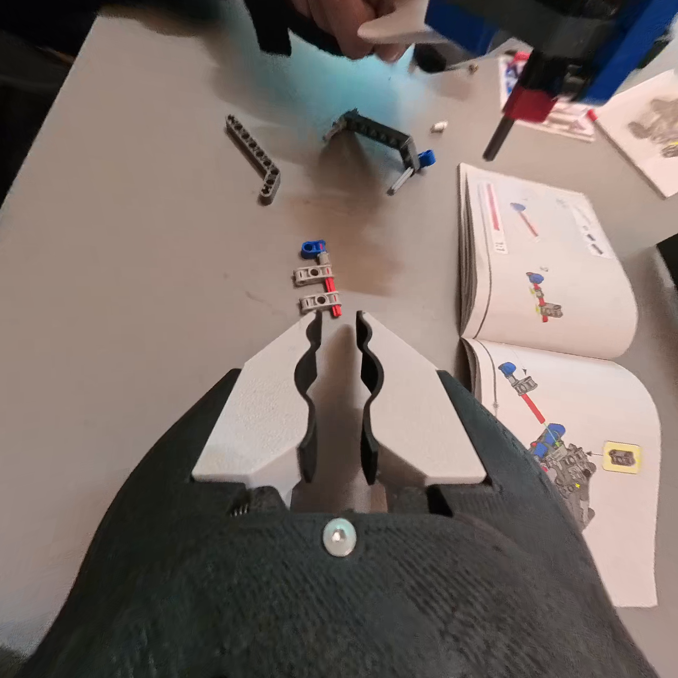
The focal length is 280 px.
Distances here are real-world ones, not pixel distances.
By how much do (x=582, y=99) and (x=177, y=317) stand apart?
7.11 inches

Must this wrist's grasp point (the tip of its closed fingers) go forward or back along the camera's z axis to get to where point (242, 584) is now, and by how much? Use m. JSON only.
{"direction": "back", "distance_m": 0.108}

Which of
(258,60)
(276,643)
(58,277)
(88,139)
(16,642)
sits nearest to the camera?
(276,643)

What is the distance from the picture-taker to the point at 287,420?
76mm

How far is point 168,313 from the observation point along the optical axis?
0.151 meters

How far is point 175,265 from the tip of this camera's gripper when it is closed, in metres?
0.095

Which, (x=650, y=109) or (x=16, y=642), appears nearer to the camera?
(x=16, y=642)

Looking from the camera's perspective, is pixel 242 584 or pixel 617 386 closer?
pixel 242 584

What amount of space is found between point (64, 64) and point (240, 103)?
0.120m

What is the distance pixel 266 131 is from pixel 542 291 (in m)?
0.207

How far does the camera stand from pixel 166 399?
0.458 feet

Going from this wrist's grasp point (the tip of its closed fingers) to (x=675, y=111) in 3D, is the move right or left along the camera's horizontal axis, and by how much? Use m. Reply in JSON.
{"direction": "right", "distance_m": 0.314}

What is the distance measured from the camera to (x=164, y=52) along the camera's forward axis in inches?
7.78

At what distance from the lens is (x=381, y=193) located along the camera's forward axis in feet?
0.637

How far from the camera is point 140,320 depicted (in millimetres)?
148

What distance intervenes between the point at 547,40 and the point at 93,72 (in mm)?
257

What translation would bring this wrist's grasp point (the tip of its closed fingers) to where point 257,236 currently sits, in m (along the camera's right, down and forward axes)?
(-0.049, -0.047, 0.018)

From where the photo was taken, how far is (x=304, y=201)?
183 millimetres

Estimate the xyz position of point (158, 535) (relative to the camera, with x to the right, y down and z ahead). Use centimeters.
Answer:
(-3.4, 3.7, 5.3)

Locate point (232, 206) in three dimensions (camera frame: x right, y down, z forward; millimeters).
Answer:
(-65, -81, 174)

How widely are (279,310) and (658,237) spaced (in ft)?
0.978

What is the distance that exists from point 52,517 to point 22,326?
9.0 centimetres

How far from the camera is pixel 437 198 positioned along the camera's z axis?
200mm

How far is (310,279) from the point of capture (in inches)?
6.44

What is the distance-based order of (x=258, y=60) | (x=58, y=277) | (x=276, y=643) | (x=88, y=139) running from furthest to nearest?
(x=258, y=60)
(x=88, y=139)
(x=58, y=277)
(x=276, y=643)

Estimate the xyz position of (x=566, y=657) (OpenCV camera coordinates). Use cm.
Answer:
(3.0, 4.2, 3.8)

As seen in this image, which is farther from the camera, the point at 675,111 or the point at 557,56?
the point at 675,111
